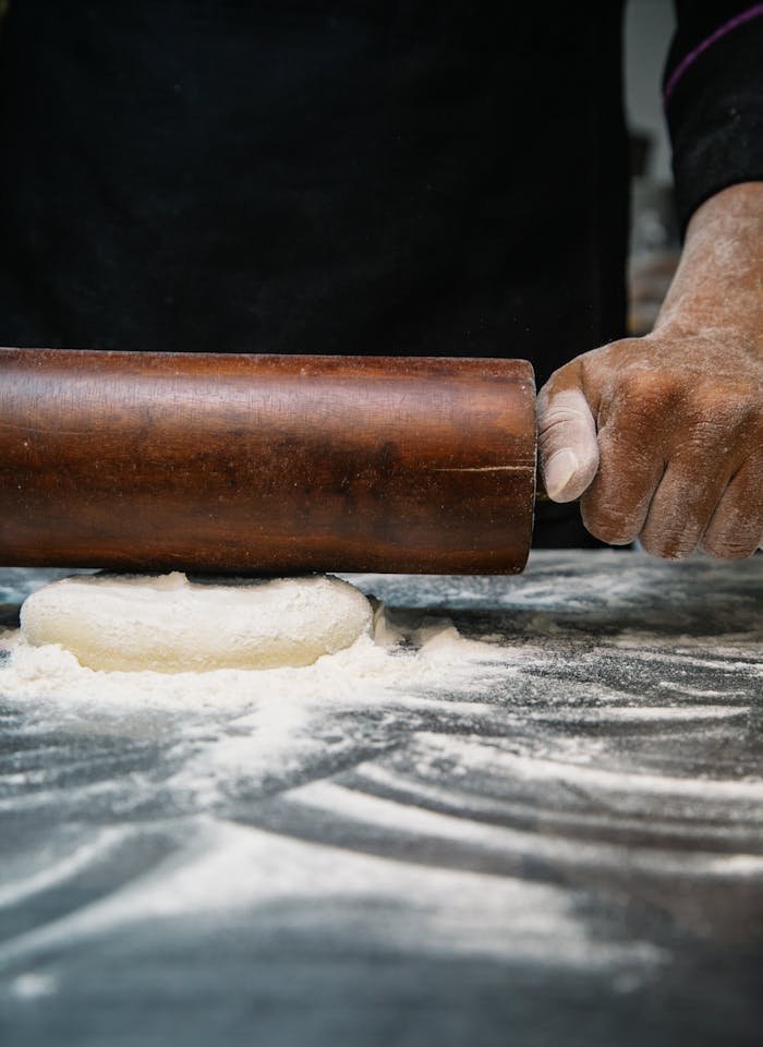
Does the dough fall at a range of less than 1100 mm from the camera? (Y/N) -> Y
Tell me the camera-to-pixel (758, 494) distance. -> 632 mm from the camera.
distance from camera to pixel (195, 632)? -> Estimated at 580 mm.
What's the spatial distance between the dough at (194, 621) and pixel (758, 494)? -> That's roughly 255 mm.
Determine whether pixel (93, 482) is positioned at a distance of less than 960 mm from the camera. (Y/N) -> Y
